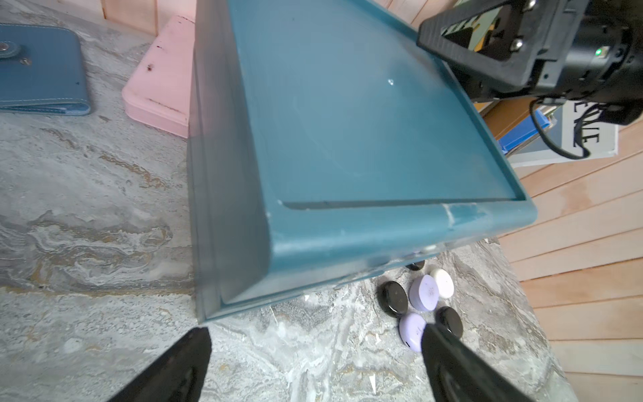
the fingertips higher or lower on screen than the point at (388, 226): lower
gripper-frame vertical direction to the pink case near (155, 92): up
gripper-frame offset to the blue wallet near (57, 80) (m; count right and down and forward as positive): [-0.275, -0.092, 0.207]
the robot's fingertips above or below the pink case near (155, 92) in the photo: below
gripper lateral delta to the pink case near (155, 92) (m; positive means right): -0.195
